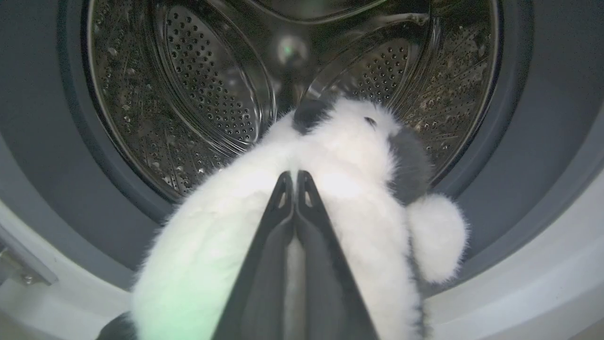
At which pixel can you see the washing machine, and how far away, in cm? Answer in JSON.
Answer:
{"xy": [519, 302], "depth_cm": 19.0}

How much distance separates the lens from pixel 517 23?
0.127m

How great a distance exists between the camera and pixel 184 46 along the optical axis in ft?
1.341

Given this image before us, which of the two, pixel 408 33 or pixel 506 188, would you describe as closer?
pixel 506 188

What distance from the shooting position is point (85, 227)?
0.485ft

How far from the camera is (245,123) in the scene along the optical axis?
1.636 ft

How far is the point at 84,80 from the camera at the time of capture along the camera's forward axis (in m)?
0.161

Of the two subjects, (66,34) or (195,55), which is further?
(195,55)

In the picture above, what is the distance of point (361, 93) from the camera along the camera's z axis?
1.553 feet

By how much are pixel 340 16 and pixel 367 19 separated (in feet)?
0.163

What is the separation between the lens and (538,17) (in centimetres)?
11.1

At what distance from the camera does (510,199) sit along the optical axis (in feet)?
0.486

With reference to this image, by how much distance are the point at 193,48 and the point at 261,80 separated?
0.132 m

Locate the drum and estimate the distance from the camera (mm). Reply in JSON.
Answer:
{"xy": [198, 95], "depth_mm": 456}

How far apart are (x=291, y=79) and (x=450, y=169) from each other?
0.341m

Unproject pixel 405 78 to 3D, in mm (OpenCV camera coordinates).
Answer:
(215, -173, 460)

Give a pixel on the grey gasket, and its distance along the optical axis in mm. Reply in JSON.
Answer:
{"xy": [542, 141], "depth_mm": 127}

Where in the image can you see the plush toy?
[349, 155]

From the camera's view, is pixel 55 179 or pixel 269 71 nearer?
pixel 55 179

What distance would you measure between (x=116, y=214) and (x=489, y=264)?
278 millimetres

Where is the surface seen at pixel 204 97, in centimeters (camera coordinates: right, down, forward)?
(-18.6, -13.4, 45.9)
